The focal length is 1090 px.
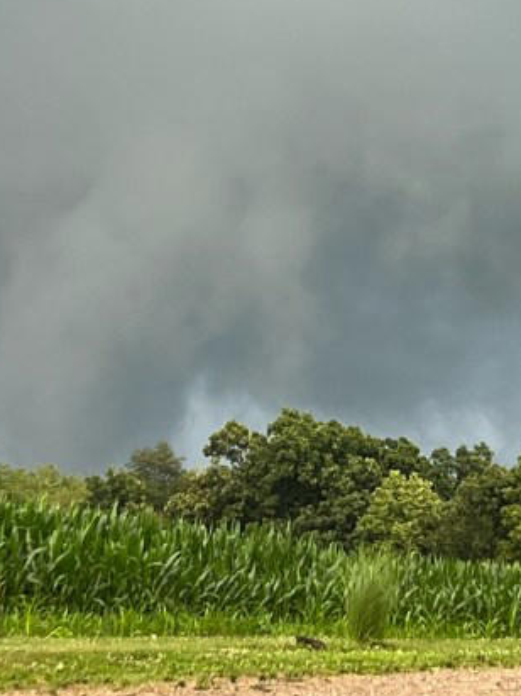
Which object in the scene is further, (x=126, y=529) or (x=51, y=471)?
(x=51, y=471)

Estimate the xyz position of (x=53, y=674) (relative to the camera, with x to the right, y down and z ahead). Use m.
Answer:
(-1.56, 2.45, 8.23)

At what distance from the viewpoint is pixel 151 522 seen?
15.7m

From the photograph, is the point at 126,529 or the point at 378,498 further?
the point at 378,498

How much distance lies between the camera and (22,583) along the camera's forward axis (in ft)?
45.9

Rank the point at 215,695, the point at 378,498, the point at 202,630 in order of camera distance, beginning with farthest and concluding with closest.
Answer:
the point at 378,498 → the point at 202,630 → the point at 215,695

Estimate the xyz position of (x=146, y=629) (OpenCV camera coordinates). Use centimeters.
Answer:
(-137, 335, 1315)

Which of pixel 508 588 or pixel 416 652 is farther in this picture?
pixel 508 588

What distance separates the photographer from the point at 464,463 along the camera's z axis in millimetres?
57400

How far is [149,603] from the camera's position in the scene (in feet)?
48.3

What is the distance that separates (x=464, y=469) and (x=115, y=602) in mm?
44800

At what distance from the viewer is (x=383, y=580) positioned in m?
11.9

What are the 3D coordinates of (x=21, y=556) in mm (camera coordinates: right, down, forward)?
(-3121, 2711, 14218)

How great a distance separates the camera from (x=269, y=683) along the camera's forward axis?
8.15 meters

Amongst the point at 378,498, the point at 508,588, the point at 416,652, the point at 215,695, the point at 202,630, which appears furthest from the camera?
the point at 378,498

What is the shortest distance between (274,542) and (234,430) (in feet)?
120

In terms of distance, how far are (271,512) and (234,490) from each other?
2185 millimetres

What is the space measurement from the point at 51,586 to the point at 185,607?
1999 mm

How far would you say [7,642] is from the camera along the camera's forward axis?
421 inches

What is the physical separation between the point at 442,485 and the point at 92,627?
4513cm

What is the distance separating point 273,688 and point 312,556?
9.15 metres

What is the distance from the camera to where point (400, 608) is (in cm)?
1690

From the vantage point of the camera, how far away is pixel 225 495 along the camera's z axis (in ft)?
171
